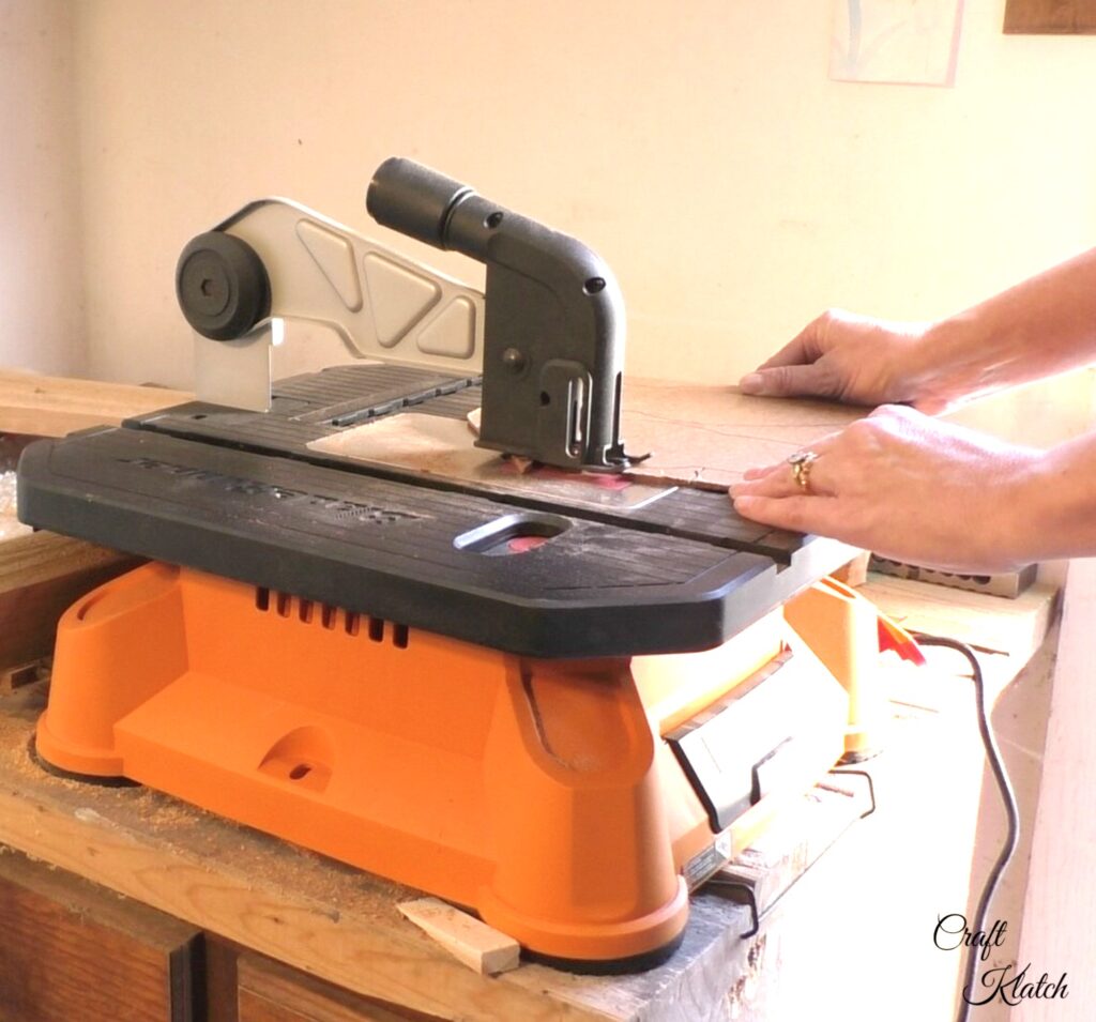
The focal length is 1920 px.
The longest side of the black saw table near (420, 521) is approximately 17.2 inches.
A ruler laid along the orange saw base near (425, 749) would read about 14.8 inches.
